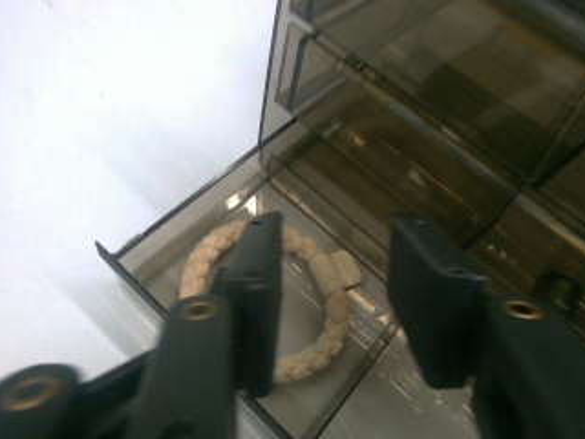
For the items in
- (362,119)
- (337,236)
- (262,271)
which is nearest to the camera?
(262,271)

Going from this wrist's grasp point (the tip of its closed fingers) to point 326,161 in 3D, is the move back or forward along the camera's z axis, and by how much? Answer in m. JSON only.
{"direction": "forward", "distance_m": 0.054}

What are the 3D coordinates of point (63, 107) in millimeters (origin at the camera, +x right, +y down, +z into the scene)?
(-96, -47, 166)

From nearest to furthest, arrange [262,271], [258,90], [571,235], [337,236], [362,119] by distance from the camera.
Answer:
[262,271] < [571,235] < [362,119] < [337,236] < [258,90]

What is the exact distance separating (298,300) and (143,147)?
0.089 meters

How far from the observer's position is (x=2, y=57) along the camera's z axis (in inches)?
6.86

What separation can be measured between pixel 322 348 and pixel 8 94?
163 mm

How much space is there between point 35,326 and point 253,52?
0.156 meters

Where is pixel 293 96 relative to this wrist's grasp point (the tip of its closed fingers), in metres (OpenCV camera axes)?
(-0.009, -0.047, 0.017)

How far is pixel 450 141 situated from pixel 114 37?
6.72 inches

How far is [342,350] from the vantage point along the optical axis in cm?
13.2

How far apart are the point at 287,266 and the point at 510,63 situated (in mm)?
93

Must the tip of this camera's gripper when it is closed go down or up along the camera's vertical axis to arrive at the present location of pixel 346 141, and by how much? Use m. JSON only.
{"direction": "up", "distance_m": 0.031}

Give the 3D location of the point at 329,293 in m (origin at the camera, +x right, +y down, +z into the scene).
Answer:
(0.013, 0.025, 0.136)

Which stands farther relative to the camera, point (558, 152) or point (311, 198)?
point (311, 198)

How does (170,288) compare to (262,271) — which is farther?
(170,288)

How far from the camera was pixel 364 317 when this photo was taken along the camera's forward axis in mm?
138

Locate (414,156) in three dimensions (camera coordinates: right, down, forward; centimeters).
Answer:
(3.4, -1.8, 11.2)

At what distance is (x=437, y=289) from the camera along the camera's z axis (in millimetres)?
73

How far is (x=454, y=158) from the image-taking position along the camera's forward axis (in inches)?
4.07

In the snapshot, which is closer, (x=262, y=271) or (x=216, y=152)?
(x=262, y=271)

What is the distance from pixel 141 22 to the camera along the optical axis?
0.657ft

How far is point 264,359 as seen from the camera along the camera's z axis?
7.0 cm

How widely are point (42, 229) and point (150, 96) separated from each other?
0.074m

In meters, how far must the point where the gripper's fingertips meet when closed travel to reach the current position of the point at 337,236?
0.041

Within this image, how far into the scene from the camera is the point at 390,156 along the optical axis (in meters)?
0.118

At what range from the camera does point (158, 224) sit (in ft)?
0.454
